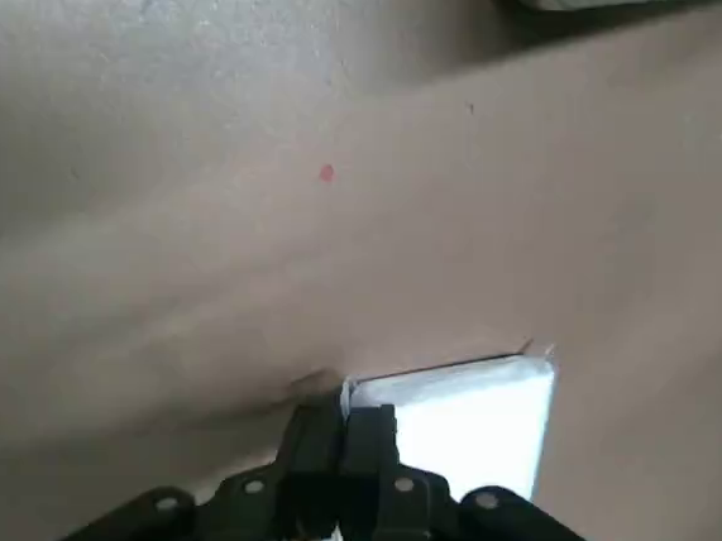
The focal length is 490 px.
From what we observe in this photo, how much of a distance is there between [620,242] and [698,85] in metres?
0.080

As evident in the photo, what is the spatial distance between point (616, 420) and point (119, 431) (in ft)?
0.941

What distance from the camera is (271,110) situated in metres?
0.134

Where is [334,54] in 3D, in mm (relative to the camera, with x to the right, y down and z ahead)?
(-7, -60, 137)

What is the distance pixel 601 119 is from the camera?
200mm

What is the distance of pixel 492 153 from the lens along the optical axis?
0.581 feet

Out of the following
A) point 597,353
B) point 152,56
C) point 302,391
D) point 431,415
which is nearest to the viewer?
point 152,56

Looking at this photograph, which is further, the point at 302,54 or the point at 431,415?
the point at 431,415

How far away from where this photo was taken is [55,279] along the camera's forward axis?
0.122 metres

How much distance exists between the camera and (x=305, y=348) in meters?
0.166

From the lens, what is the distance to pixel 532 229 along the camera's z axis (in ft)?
0.664

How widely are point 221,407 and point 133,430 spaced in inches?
1.03

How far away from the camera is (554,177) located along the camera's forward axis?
0.649ft

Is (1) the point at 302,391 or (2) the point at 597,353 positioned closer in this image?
(1) the point at 302,391

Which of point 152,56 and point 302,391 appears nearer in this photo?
point 152,56

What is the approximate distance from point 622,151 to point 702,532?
50.2 centimetres

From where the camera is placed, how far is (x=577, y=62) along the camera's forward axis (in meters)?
0.183

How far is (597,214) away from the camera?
0.221 metres

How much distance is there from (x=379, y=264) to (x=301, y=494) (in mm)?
81

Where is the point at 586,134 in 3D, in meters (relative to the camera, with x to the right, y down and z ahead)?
(0.093, -0.056, 0.198)

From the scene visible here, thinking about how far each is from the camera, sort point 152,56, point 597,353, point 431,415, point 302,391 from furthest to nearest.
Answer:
point 597,353
point 431,415
point 302,391
point 152,56

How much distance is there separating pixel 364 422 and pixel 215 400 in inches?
2.01

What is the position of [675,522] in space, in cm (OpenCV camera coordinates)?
(29.6, 23.7, 44.3)
